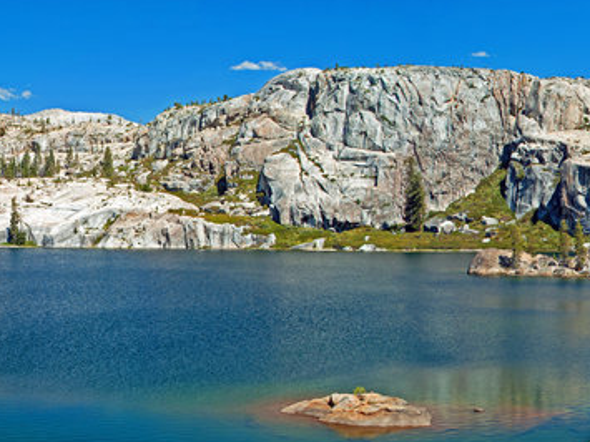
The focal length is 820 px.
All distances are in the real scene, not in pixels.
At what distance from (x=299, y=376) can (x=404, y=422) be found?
14.8 meters

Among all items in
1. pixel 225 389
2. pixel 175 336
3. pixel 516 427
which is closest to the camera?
pixel 516 427

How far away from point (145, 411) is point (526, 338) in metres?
40.8

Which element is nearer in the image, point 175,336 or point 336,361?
point 336,361

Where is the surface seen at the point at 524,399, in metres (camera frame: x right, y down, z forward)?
(14.71, 11.50, 51.13)

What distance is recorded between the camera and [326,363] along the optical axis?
212ft

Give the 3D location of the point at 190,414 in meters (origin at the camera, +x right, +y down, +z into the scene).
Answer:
(-6.04, 11.38, 48.96)

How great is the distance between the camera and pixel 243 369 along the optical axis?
6223cm

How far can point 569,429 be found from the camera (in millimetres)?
44071

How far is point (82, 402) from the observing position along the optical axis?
52.3 meters

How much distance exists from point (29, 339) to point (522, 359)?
43.6 meters

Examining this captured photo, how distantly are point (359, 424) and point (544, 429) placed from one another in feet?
33.8

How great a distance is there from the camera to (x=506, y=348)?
233 ft

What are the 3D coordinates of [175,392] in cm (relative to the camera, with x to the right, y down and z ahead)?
(-770, 1127, 5471)

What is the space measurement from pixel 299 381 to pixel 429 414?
12.8m

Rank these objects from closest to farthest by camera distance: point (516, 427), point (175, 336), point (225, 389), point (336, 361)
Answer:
point (516, 427), point (225, 389), point (336, 361), point (175, 336)

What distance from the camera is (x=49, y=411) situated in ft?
165

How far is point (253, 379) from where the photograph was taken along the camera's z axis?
58.6 m

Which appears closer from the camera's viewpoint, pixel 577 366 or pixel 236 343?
pixel 577 366

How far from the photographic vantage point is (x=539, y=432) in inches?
1718

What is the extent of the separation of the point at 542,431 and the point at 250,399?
1853 centimetres

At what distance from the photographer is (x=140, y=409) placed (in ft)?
165

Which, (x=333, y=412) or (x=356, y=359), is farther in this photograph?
(x=356, y=359)
